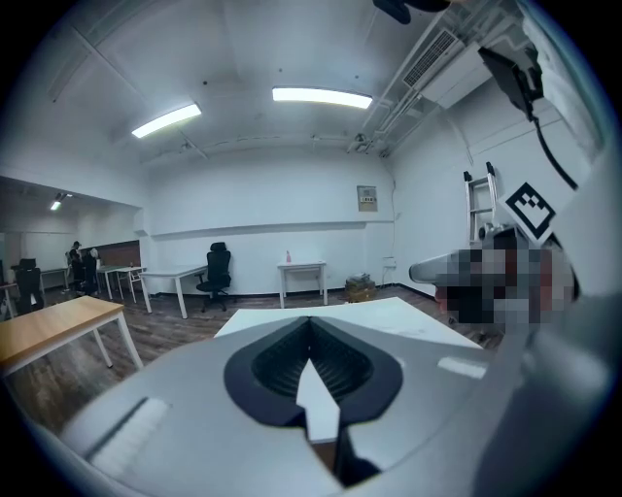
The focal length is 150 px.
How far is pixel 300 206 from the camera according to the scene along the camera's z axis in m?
2.450

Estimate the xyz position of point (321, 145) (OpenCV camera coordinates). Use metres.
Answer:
(0.261, -1.881, 2.379)

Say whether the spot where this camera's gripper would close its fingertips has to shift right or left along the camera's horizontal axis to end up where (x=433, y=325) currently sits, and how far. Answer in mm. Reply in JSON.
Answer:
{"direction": "right", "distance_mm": 450}

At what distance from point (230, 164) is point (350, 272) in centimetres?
296.8

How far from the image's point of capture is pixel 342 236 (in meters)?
2.596

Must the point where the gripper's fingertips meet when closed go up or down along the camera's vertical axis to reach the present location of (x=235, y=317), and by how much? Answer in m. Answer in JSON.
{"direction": "down", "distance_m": 0.272}

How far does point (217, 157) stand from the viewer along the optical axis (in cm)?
224.4

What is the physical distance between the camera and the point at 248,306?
7.178 feet

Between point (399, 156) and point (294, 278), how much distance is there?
9.732ft

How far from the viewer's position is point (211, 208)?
2301mm

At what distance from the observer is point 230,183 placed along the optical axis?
7.576 feet

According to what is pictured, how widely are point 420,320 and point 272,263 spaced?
232.9 cm

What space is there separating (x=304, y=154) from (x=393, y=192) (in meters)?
1.846

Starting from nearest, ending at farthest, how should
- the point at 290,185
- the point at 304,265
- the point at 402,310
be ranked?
1. the point at 402,310
2. the point at 304,265
3. the point at 290,185

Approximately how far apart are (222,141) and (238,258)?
2.050 m

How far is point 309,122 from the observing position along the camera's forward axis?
1.960 meters

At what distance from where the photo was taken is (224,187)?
2.300m

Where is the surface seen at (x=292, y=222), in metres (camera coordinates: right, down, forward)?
(-0.254, -0.411, 2.454)

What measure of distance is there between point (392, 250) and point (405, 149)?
189.2 centimetres

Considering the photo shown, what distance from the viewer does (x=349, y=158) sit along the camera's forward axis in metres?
2.474

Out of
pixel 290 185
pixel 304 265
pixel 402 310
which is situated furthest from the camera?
pixel 290 185

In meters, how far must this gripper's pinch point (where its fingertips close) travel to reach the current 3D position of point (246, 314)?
0.651

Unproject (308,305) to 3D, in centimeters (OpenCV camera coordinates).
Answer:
(2.3, 90.9, 218.3)

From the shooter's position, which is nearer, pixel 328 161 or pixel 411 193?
pixel 411 193

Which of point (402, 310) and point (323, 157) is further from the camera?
point (323, 157)

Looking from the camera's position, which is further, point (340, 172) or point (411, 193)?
point (340, 172)

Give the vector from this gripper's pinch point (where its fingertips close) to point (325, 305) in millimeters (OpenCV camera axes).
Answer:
(265, 835, 2016)
